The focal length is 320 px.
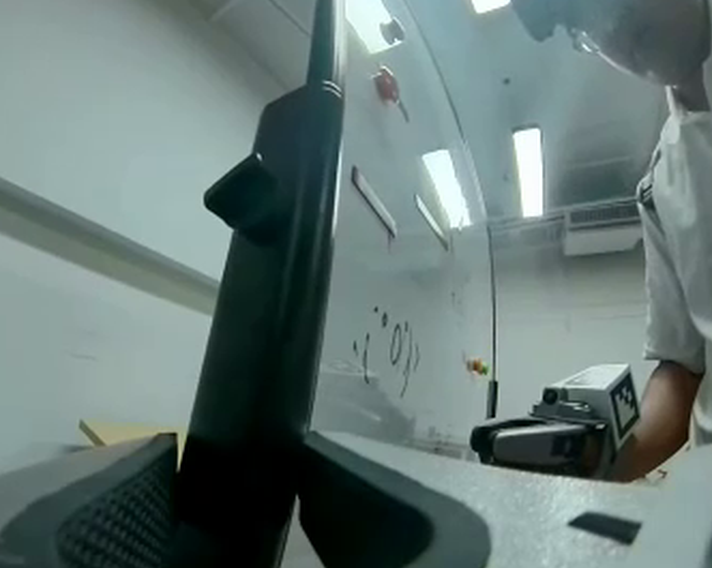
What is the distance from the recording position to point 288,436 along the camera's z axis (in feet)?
0.31

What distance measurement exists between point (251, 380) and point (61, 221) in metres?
1.34

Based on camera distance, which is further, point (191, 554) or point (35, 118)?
point (35, 118)

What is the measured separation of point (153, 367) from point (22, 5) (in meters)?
1.76

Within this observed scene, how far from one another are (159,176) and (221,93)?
777mm

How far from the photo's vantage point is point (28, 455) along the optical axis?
0.68 metres

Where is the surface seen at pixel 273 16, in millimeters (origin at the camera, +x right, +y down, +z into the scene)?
(-396, -1739, 1704)

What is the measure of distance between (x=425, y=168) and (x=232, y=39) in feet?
7.42

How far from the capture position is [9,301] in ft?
2.26

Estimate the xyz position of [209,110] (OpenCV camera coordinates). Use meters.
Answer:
(-0.763, -0.999, 1.554)

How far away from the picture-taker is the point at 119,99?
3.479 ft

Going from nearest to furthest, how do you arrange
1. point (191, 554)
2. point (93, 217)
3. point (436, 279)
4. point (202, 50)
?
point (191, 554) < point (436, 279) < point (93, 217) < point (202, 50)

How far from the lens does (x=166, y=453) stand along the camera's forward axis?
0.270 ft

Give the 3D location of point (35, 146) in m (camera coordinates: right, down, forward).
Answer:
(-1.128, -0.534, 0.741)

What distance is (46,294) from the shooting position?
81.3 cm

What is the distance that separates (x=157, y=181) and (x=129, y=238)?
1.064 ft

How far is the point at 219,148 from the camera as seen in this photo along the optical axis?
1.60 meters

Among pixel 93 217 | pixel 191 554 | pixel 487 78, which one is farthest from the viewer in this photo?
pixel 487 78

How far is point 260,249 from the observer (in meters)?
0.10

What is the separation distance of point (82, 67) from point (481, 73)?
2.76 metres

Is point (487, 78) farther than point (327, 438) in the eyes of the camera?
Yes

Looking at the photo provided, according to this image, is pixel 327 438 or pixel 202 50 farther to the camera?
pixel 202 50

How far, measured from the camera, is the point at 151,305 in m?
1.21
